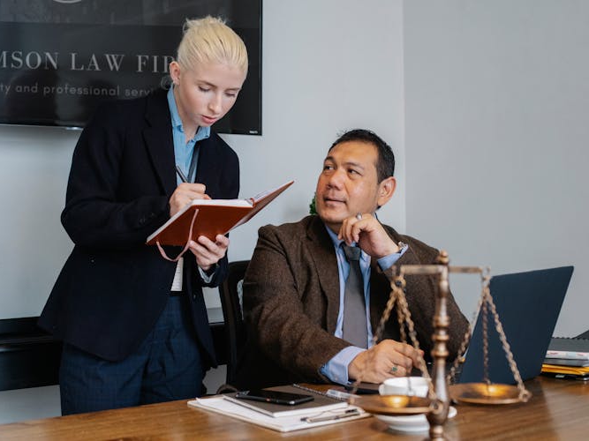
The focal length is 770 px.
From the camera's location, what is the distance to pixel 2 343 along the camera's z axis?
2.35 metres

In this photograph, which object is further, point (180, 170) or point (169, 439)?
point (180, 170)

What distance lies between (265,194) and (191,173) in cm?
40

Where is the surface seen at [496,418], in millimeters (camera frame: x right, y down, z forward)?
(354, 347, 1343)

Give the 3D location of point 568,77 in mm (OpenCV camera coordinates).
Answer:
(1038, -544, 2913)

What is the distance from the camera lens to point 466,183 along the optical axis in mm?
3324

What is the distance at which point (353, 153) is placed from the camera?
2090 millimetres

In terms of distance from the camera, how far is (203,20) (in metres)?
2.00

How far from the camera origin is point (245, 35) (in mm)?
2988

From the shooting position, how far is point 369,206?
82.5 inches

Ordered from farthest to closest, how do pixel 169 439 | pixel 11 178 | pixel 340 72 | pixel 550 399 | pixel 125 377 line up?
pixel 340 72 > pixel 11 178 > pixel 125 377 > pixel 550 399 > pixel 169 439

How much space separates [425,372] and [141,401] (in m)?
1.15

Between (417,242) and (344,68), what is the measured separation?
1.51 m

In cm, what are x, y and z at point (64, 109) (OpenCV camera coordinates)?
(-80, -39, 266)

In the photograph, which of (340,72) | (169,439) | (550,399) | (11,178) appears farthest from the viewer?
(340,72)

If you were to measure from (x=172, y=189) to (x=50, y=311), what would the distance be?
0.45 meters

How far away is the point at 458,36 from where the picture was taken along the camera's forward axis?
11.1 feet

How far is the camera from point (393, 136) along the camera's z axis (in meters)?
3.62

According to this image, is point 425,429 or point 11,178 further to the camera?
point 11,178

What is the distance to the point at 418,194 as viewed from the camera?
3581 mm

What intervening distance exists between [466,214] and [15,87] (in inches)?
74.5

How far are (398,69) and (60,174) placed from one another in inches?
67.2

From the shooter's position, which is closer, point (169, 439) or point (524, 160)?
point (169, 439)
